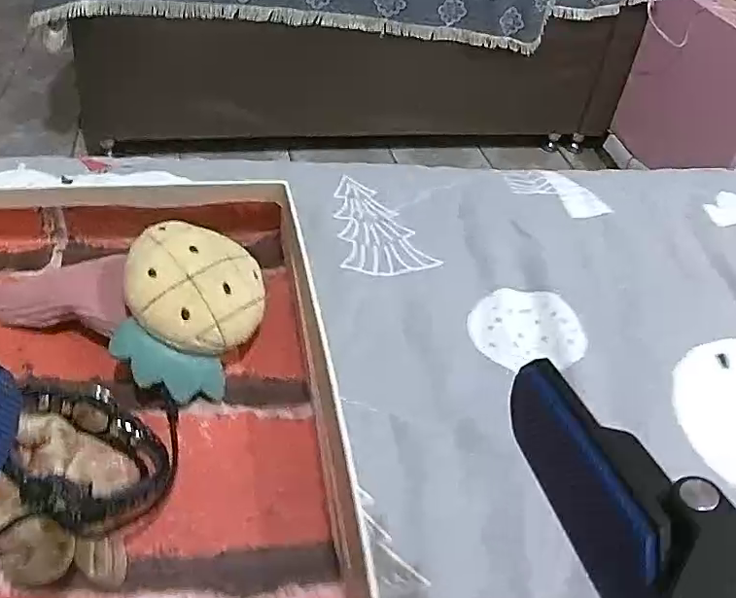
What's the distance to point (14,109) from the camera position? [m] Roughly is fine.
Approx. 1.62 metres.
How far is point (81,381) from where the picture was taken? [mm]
Approx. 235 millimetres.
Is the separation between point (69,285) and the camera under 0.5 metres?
Yep.
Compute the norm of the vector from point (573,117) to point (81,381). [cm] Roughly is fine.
Approx. 186 centimetres.
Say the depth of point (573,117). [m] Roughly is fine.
Approx. 1.81 metres.
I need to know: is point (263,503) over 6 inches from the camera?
Yep.
